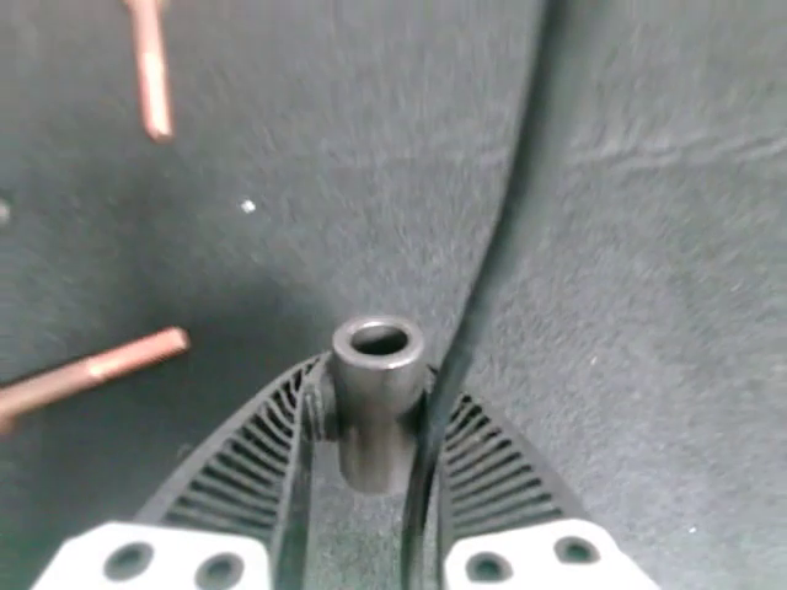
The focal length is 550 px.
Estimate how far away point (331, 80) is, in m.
0.22
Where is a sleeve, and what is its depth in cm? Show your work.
Position in the image: (370, 449)
Opposite edges: (337, 406), (423, 403)
Span in the image = √((423 - 337)² + (406 - 403)²) = 86 px
Physical span ≈ 1.8 cm
Distance from the camera = focal length × physical span / span in the image = 550 × 1.8 / 86 = 11.5 cm
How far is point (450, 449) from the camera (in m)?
0.10
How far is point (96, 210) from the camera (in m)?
0.21
